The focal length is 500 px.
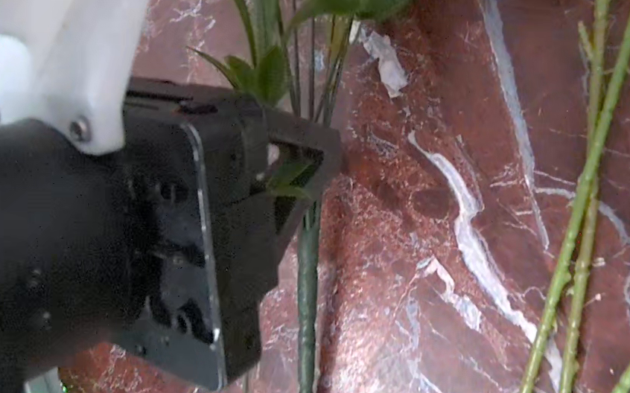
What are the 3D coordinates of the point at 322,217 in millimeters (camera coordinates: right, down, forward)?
(6, 9, 245)

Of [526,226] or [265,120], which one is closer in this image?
[265,120]

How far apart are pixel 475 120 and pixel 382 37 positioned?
0.06 m

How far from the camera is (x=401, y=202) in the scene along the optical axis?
227mm

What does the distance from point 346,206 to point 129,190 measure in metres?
0.12

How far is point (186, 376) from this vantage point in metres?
0.14

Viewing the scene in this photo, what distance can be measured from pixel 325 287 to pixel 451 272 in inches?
2.41

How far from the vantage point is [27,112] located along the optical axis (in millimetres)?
143

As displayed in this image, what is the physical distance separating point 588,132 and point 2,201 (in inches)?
7.12

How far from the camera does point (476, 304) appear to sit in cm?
20.9

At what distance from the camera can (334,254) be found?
243 millimetres

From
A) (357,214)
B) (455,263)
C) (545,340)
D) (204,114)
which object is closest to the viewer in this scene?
(204,114)

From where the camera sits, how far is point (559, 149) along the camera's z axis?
19.4 centimetres

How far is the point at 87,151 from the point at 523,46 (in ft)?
0.54

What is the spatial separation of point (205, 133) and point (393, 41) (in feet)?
0.45

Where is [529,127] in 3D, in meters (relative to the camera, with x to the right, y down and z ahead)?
(0.092, -0.027, 0.201)

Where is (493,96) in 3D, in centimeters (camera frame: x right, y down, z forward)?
(7.8, -4.1, 20.9)

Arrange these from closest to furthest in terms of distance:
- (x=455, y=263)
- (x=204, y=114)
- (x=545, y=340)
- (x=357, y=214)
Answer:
(x=204, y=114)
(x=545, y=340)
(x=455, y=263)
(x=357, y=214)

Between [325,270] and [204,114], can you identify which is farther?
[325,270]

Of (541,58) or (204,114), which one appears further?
(541,58)

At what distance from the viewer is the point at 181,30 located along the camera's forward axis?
0.29m

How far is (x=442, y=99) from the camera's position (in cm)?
22.0

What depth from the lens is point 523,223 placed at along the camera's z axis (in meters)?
0.20
